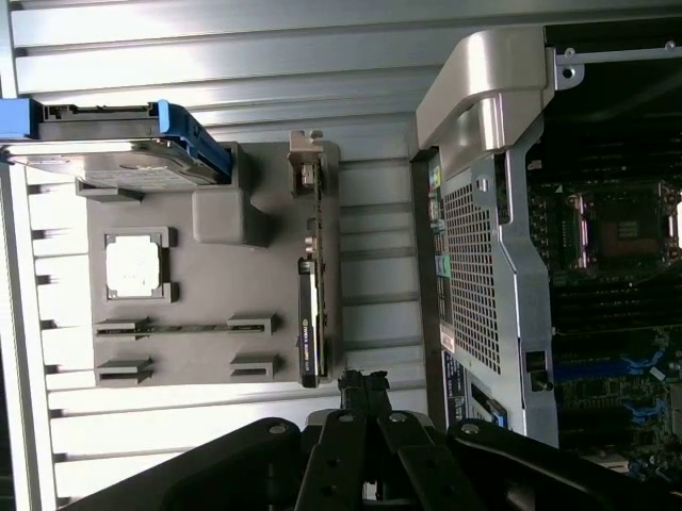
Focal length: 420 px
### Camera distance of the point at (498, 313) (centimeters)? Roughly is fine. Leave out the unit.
23

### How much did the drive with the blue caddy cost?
Can't tell from a photo.

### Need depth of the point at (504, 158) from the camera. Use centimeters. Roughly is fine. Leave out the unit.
22

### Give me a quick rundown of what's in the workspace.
A gray fixture holding computer parts sits on a slatted metal surface, including a drive in a blue-trimmed caddy, a square chip and some upright cards. To the right is an open computer chassis with its motherboard exposed. Black gripper fingers come in from the bottom edge.

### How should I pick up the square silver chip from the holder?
By its edges, without touching the contacts.

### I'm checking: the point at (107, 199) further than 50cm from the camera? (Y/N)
N

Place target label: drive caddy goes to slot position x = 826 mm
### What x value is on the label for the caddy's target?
The label gives x = 826 mm.

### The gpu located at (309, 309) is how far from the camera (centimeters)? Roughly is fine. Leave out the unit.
29

